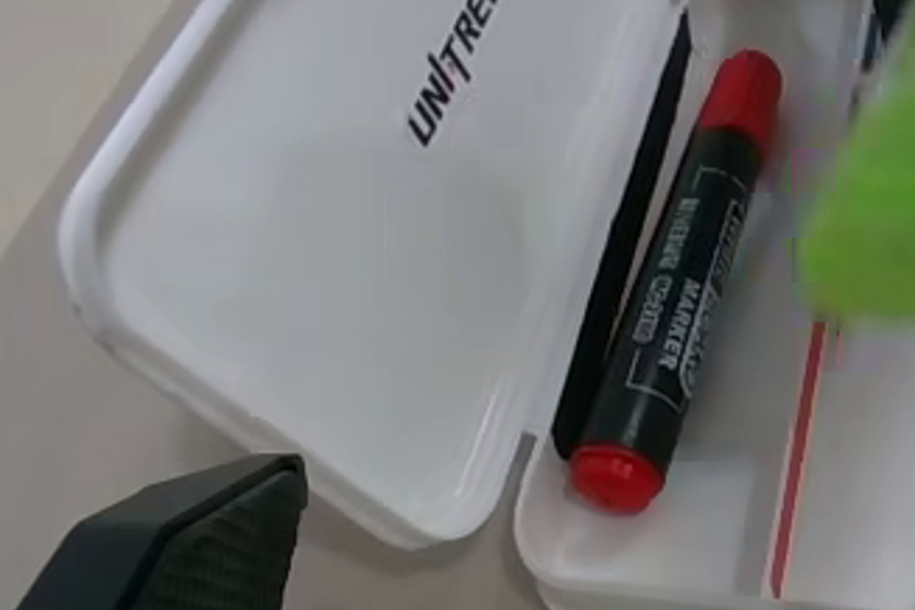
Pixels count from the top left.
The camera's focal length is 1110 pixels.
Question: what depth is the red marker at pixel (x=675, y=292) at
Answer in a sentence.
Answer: The scene depth at the red marker at pixel (x=675, y=292) is 9.4 inches.

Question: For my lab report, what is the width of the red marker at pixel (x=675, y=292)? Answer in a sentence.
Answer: Width-wise, the red marker at pixel (x=675, y=292) comes in at 0.7 inches.

